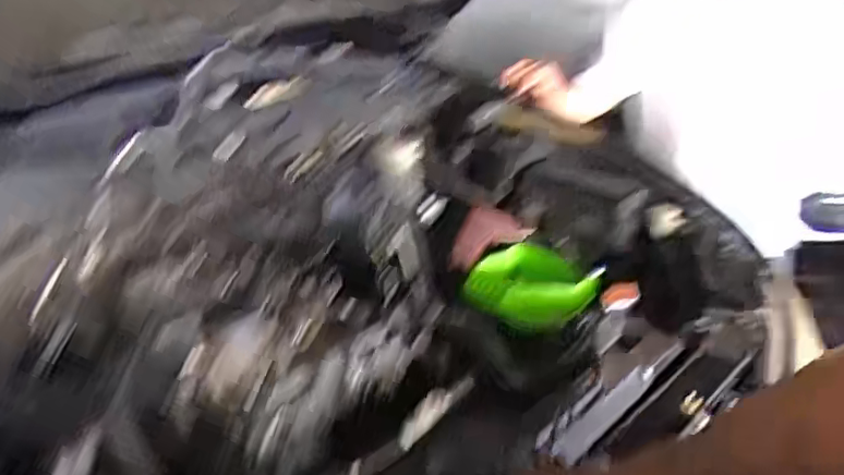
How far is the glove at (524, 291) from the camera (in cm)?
117.7
